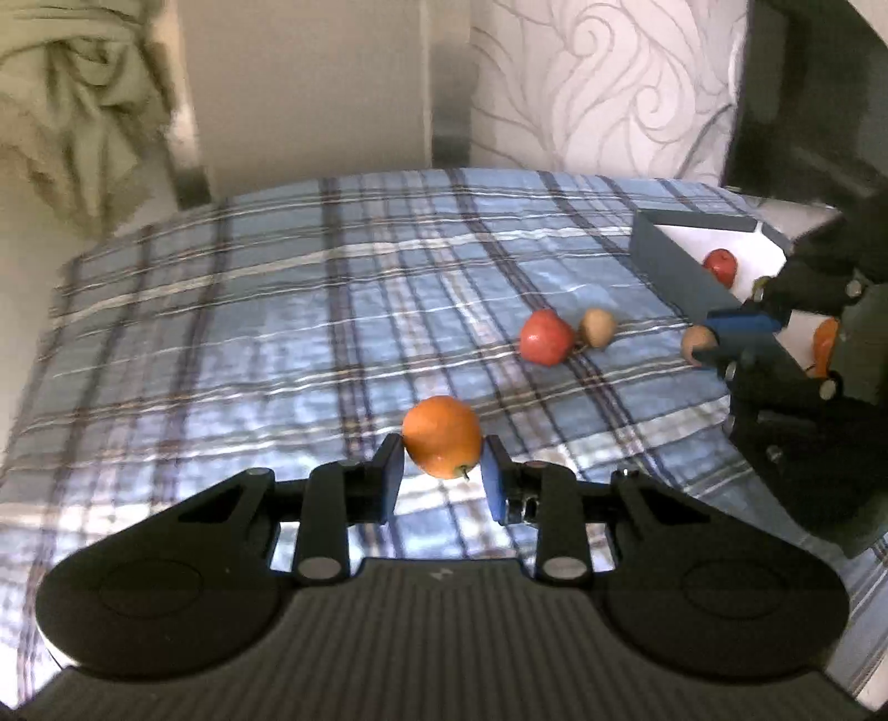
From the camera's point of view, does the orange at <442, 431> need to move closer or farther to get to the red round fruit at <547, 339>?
farther

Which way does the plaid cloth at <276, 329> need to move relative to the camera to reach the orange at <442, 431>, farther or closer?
closer

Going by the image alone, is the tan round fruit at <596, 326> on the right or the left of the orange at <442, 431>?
right

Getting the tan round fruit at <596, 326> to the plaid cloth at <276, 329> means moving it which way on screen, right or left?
left

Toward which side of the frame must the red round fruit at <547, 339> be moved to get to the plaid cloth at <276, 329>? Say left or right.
left

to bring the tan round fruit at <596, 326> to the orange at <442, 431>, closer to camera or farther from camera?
closer

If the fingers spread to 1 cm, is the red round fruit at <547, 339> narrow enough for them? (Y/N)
N

